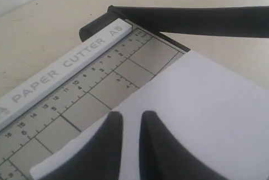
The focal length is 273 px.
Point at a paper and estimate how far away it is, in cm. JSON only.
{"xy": [219, 108], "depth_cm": 21.3}
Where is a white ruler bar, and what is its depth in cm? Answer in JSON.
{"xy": [53, 83], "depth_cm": 20.4}
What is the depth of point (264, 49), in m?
0.307
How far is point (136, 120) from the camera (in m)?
0.199
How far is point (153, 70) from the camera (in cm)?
23.4
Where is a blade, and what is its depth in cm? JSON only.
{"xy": [225, 21], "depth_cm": 21.2}
